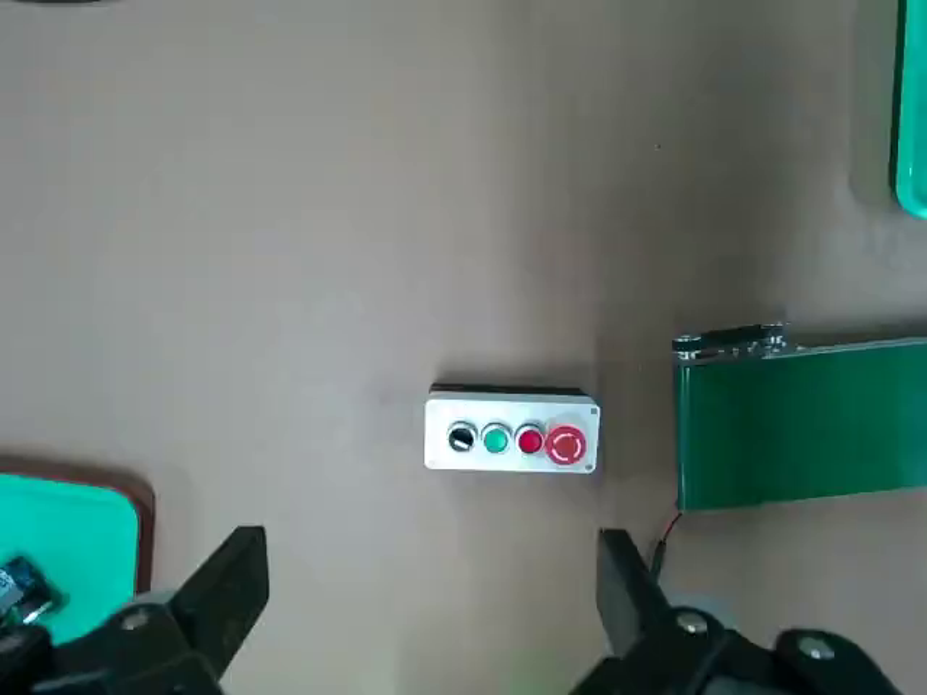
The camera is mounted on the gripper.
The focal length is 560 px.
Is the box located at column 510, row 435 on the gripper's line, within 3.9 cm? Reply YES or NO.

NO

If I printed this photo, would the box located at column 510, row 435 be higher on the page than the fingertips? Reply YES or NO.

YES.

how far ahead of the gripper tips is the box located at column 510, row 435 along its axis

Around 0.382 m forward.

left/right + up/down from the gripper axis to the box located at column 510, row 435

You'd move 0.045 m right and 0.075 m down.

